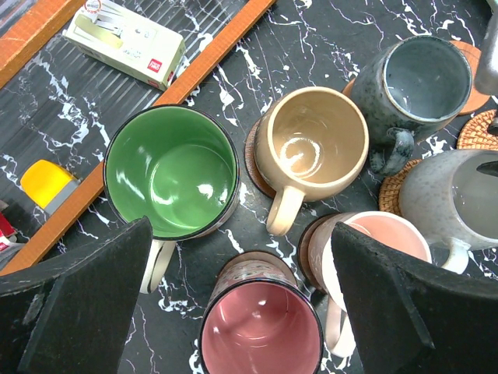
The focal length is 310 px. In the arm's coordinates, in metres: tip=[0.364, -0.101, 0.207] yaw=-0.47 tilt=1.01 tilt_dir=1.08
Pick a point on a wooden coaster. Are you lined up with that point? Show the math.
Wooden coaster: pixel (391, 185)
Going straight down, the gripper lands at: (237, 229)
Error right in the picture ≈ 0.171 m
Error up in the picture ≈ 0.050 m
Picture right, in the arm's axes = (cos(yaw), sin(yaw)) = (cos(-0.47), sin(-0.47)) = (0.892, -0.453)
Picture up, in the arm's axes = (-sin(yaw), cos(yaw)) = (0.453, 0.892)
Move = error right · picture right + error up · picture up = 0.171 · (0.892, -0.453) + 0.050 · (0.453, 0.892) = (0.175, -0.033) m
Goal = tip + move = (0.364, -0.101) + (0.175, -0.033) = (0.539, -0.134) m
Distance to move = √(0.175² + (-0.033)²) = 0.178 m
Lined up (within 0.02 m)? 0.178 ≥ 0.02, so no
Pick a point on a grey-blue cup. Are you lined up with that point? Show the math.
Grey-blue cup: pixel (415, 86)
Going straight down, the gripper lands at: (237, 229)
Error right in the picture ≈ 0.190 m
Error up in the picture ≈ 0.152 m
Picture right, in the arm's axes = (cos(yaw), sin(yaw)) = (cos(-0.47), sin(-0.47)) = (0.892, -0.453)
Picture up, in the arm's axes = (-sin(yaw), cos(yaw)) = (0.453, 0.892)
Move = error right · picture right + error up · picture up = 0.190 · (0.892, -0.453) + 0.152 · (0.453, 0.892) = (0.238, 0.050) m
Goal = tip + move = (0.364, -0.101) + (0.238, 0.050) = (0.602, -0.051) m
Distance to move = √(0.238² + 0.050²) = 0.243 m
Lined up (within 0.02 m)? 0.243 ≥ 0.02, so no
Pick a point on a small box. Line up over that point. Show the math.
Small box: pixel (110, 33)
Going straight down, the gripper lands at: (237, 229)
Error right in the picture ≈ -0.136 m
Error up in the picture ≈ 0.202 m
Picture right, in the arm's axes = (cos(yaw), sin(yaw)) = (cos(-0.47), sin(-0.47)) = (0.892, -0.453)
Picture up, in the arm's axes = (-sin(yaw), cos(yaw)) = (0.453, 0.892)
Move = error right · picture right + error up · picture up = -0.136 · (0.892, -0.453) + 0.202 · (0.453, 0.892) = (-0.030, 0.242) m
Goal = tip + move = (0.364, -0.101) + (-0.030, 0.242) = (0.334, 0.141) m
Distance to move = √((-0.030)² + 0.242²) = 0.244 m
Lined up already (within 0.02 m)? 0.244 ≥ 0.02, so no
